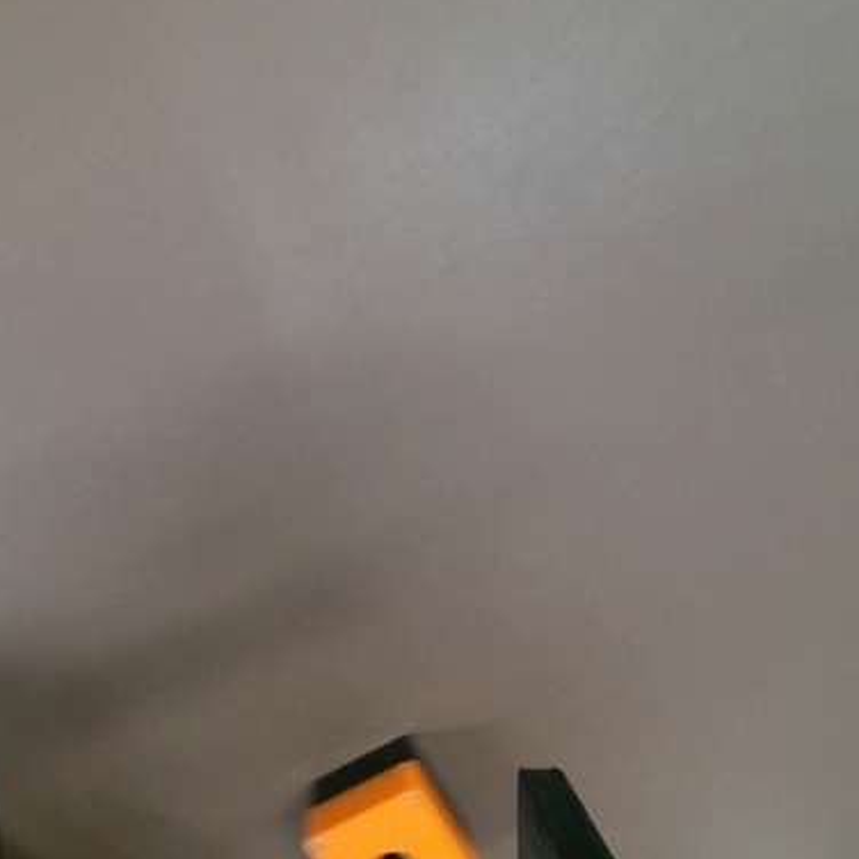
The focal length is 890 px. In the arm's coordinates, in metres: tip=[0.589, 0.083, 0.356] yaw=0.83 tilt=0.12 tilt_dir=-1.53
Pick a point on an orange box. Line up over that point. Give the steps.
Orange box: pixel (389, 848)
Where the gripper would land: (341, 446)
Error right in the image: about 0.028 m
Error up in the image: about -0.219 m
Image right, in the arm's axes = (cos(yaw), sin(yaw)) = (cos(0.83), sin(0.83)) = (0.675, 0.738)
Image up, in the arm's axes = (-sin(yaw), cos(yaw)) = (-0.738, 0.675)
Move = error right * image right + error up * image up = 0.028 * (0.675, 0.738) + (-0.219) * (-0.738, 0.675) = (0.181, -0.127) m
Goal = tip + move = (0.589, 0.083) + (0.181, -0.127) = (0.770, -0.044) m
Length of the move = sqrt(0.181^2 + (-0.127)^2) = 0.221 m
Lined up before the move (within 0.02 m)? 0.221 >= 0.02, so no
